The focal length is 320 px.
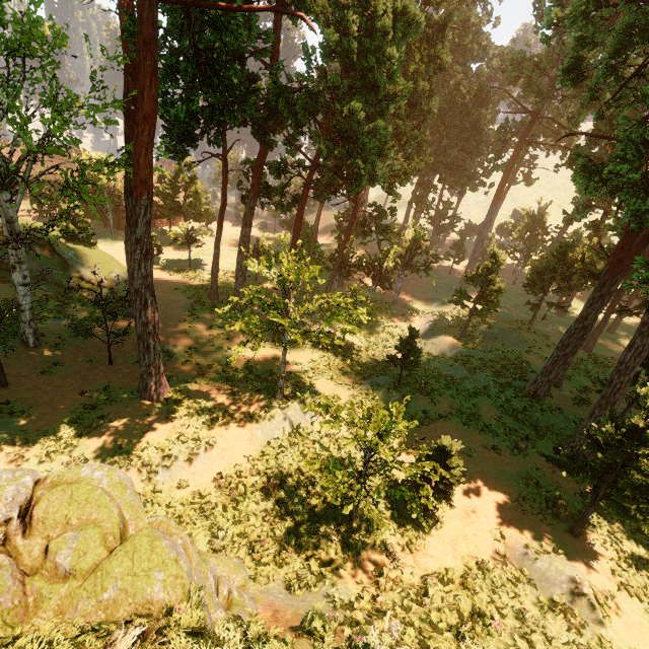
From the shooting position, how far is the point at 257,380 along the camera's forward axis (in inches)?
705

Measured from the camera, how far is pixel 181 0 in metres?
10.3

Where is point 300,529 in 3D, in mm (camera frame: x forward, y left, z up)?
(11117, 816, -7035)

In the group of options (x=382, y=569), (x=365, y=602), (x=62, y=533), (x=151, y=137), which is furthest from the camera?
(x=151, y=137)

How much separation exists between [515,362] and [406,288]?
20327 mm

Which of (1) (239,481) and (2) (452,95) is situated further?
(2) (452,95)

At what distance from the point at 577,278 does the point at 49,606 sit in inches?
1764

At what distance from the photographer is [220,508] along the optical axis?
11.5 m

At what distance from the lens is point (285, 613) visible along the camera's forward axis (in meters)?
7.71

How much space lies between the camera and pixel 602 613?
9.23 m

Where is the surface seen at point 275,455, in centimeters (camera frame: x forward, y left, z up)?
(1382, 209, -559)

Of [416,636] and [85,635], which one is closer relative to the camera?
[85,635]

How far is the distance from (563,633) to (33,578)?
12614 millimetres

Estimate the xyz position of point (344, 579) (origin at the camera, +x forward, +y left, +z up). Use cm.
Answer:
(981, -60, -771)

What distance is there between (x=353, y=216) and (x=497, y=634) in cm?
2804

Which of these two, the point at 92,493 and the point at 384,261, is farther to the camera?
the point at 384,261

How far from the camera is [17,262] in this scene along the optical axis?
602 inches

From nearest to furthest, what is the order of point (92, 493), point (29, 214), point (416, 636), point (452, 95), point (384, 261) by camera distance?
1. point (92, 493)
2. point (416, 636)
3. point (384, 261)
4. point (452, 95)
5. point (29, 214)

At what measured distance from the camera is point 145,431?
1358cm

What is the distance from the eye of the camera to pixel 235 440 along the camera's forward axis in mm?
13859

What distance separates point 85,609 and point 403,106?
1179 inches

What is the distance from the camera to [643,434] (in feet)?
35.2

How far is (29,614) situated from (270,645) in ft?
10.5
